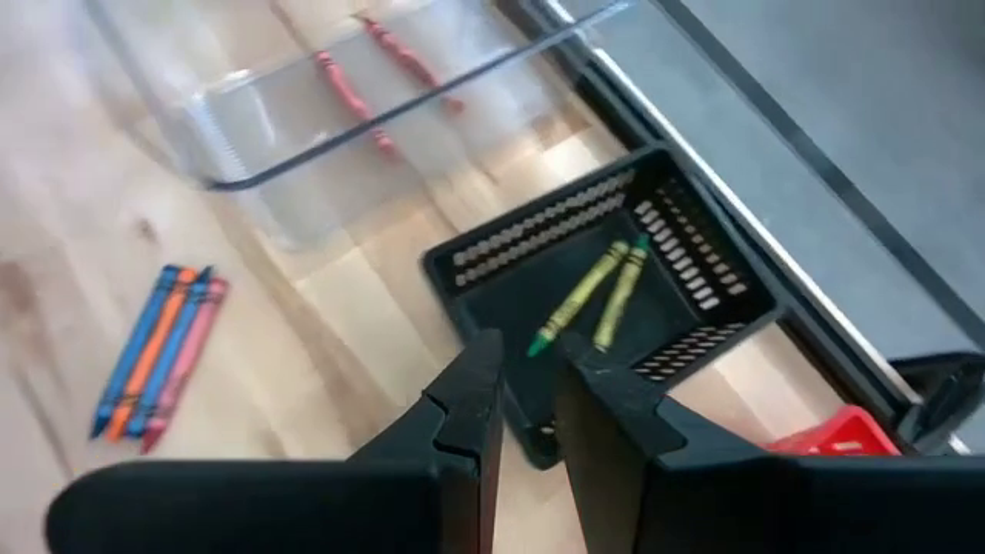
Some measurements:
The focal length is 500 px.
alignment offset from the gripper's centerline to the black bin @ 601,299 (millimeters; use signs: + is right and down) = [55, 61]
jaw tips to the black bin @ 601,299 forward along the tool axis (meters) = 0.176
